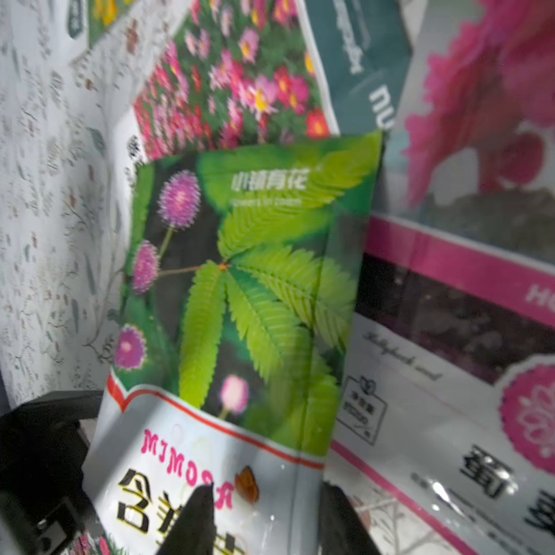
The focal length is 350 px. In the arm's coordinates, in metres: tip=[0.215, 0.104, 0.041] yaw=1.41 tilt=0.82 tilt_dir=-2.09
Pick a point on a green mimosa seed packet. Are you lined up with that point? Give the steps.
Green mimosa seed packet: pixel (251, 281)
Where the gripper would land if lowered vertically: (272, 504)
Gap right in the image ≈ -0.019 m
Gap up in the image ≈ 0.055 m
Image right, in the arm's axes = (cos(yaw), sin(yaw)) = (cos(1.41), sin(1.41)) = (0.160, 0.987)
Image up, in the arm's axes = (-sin(yaw), cos(yaw)) = (-0.987, 0.160)
Move = gap right × image right + gap up × image up = -0.019 × (0.160, 0.987) + 0.055 × (-0.987, 0.160) = (-0.057, -0.010) m
New position = tip + move = (0.215, 0.104) + (-0.057, -0.010) = (0.158, 0.094) m
Distance to move = √((-0.057)² + (-0.010)²) = 0.058 m
Lined up (within 0.02 m)? 0.058 ≥ 0.02, so no
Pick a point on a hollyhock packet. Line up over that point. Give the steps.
Hollyhock packet: pixel (543, 377)
Where the gripper would land if lowered vertically: (272, 504)
Gap right in the image ≈ 0.048 m
Gap up in the image ≈ 0.039 m
Image right, in the arm's axes = (cos(yaw), sin(yaw)) = (cos(1.41), sin(1.41)) = (0.160, 0.987)
Image up, in the arm's axes = (-sin(yaw), cos(yaw)) = (-0.987, 0.160)
Move = gap right × image right + gap up × image up = 0.048 × (0.160, 0.987) + 0.039 × (-0.987, 0.160) = (-0.031, 0.054) m
New position = tip + move = (0.215, 0.104) + (-0.031, 0.054) = (0.184, 0.158) m
Distance to move = √((-0.031)² + 0.054²) = 0.062 m
Lined up before moving (within 0.02 m)? 0.062 ≥ 0.02, so no
